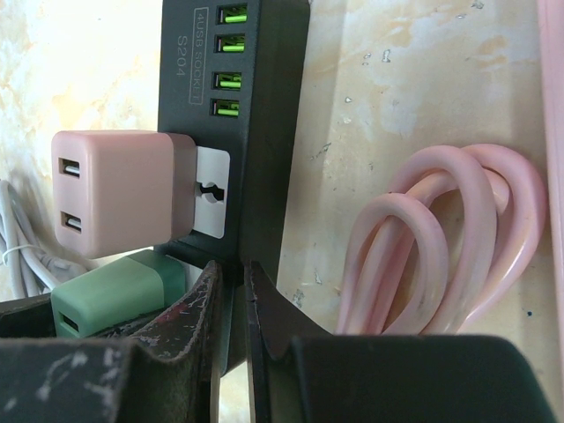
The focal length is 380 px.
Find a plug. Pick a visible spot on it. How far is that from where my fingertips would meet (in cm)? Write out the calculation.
Where the fingertips would meet: pixel (237, 266), depth ≈ 14.9 cm
Plug: pixel (124, 171), depth ≈ 12.2 cm
Ahead = object depth - fingertip depth = 12.2 - 14.9 = -2.7 cm
Right of the fingertips ≈ -3.6 cm
Down from the fingertips ≈ -3.4 cm
Straight-line distance = √(ahead² + right² + down²) = √((-2.7)² + (-3.6)² + (-3.4)²) = 5.6 cm
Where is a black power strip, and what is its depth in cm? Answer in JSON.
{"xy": [233, 41], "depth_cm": 13.3}
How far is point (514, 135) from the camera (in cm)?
11.2
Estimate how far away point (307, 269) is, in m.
0.162
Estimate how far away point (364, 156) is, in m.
0.140
